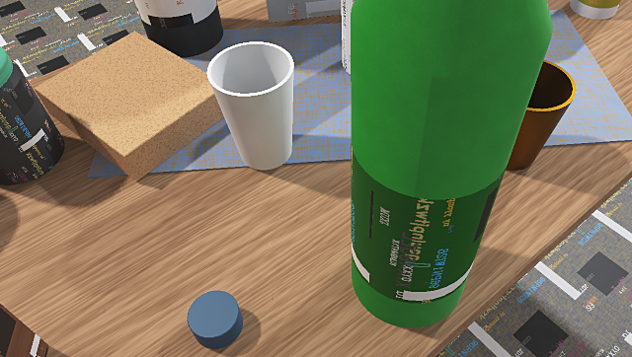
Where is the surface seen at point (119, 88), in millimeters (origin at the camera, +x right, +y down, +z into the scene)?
(-192, -89, 512)

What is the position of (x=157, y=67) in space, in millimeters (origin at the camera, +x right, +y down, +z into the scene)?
(-161, -113, 530)

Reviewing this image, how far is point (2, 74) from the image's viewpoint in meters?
0.422

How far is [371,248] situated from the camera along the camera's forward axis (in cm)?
31.7

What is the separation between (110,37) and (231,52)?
1.518 m

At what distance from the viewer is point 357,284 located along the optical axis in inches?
14.85

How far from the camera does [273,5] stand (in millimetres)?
620

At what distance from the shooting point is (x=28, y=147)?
461 mm

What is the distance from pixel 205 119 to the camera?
1.669 feet

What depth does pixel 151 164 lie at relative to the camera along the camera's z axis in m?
0.482

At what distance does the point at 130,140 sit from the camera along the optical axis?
464 millimetres

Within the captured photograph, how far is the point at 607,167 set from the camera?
46.2 centimetres

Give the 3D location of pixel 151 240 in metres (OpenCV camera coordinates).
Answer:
(-0.138, 0.052, 0.439)
